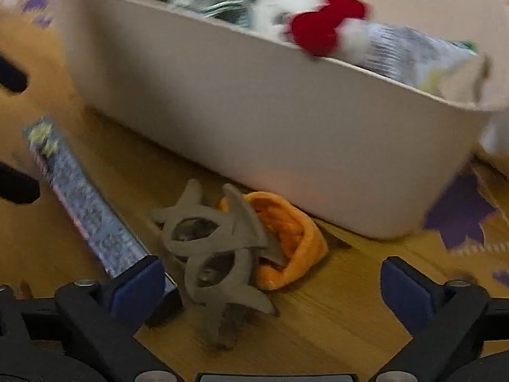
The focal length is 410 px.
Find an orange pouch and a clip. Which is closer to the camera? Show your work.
Orange pouch: pixel (290, 241), depth: about 24.4 cm
Clip: pixel (216, 249), depth: about 21.2 cm
Compare the depths: 21.2 < 24.4
Closer: clip
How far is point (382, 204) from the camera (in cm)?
22.8
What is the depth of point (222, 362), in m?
0.208
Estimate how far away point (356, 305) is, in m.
0.238
